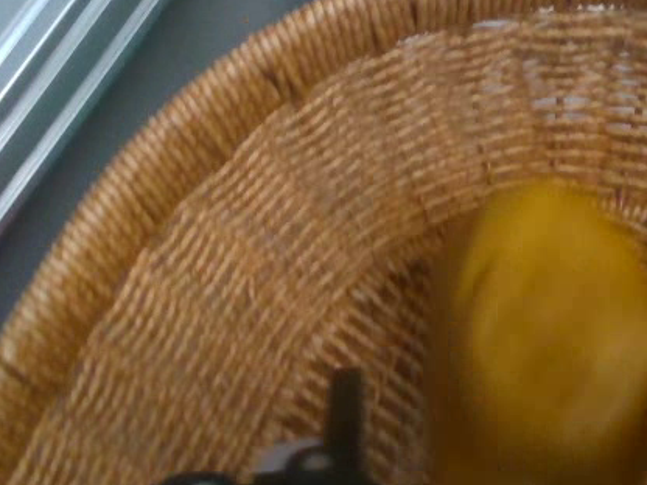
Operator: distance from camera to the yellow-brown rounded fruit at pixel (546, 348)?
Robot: Close to 19.3 centimeters.
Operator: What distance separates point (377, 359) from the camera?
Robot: The camera is 27.1 centimeters from point (377, 359).
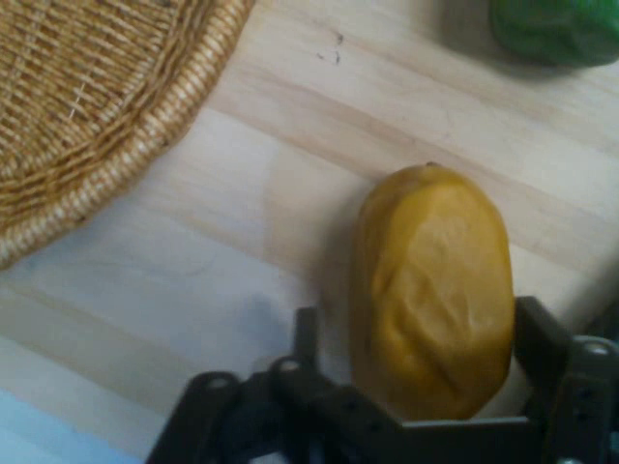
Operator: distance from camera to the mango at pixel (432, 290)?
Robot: Close to 18.0 centimeters.
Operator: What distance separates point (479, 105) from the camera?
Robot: The camera is 23.8 centimeters from point (479, 105).
